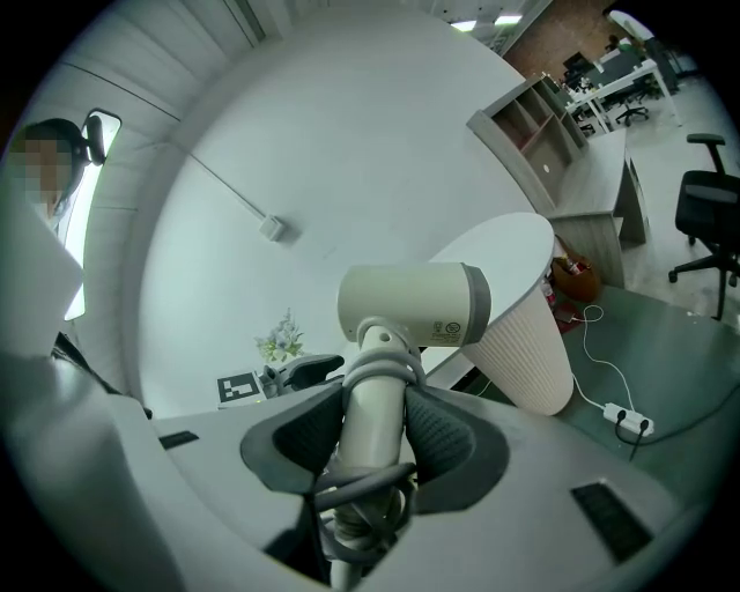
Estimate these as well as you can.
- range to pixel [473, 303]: 115 mm
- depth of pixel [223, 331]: 775 mm
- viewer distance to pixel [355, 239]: 719 mm
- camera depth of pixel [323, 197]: 672 mm
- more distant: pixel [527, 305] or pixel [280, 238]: pixel [280, 238]
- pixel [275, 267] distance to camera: 725 mm
